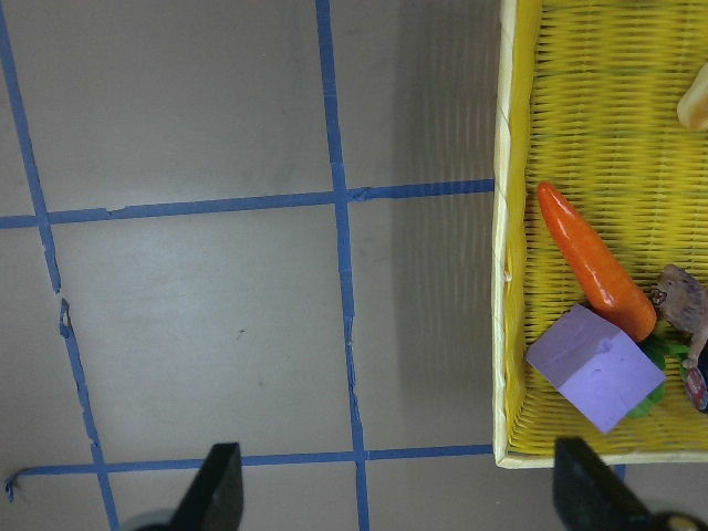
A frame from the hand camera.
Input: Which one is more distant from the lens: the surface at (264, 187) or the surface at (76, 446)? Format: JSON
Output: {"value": "surface at (76, 446)"}
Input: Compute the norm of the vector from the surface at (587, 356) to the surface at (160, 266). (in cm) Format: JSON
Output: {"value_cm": 33.9}
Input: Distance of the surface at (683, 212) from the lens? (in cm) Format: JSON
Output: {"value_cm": 39.7}
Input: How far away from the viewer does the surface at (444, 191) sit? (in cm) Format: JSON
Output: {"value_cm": 40.3}
